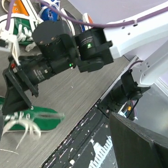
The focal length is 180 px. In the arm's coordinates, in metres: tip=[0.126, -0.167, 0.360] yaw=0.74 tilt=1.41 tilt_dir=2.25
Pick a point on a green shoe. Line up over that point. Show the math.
Green shoe: at (44, 115)
Where the gripper would land: (1, 166)
Offset right in the picture ~ 0.085 m
Offset up in the picture ~ 0.124 m
Picture right, in the arm's axes = (cos(yaw), sin(yaw)) = (cos(0.74), sin(0.74)) = (0.738, 0.674)
Picture up, in the arm's axes = (-sin(yaw), cos(yaw)) = (-0.674, 0.738)
Move = offset right * picture right + offset up * picture up = 0.085 * (0.738, 0.674) + 0.124 * (-0.674, 0.738) = (-0.021, 0.149) m
New position = tip + move = (0.126, -0.167) + (-0.021, 0.149) = (0.105, -0.018) m
Length of the move = sqrt((-0.021)**2 + 0.149**2) = 0.150 m
Lined up to begin with (within 0.02 m)? 0.150 >= 0.02, so no
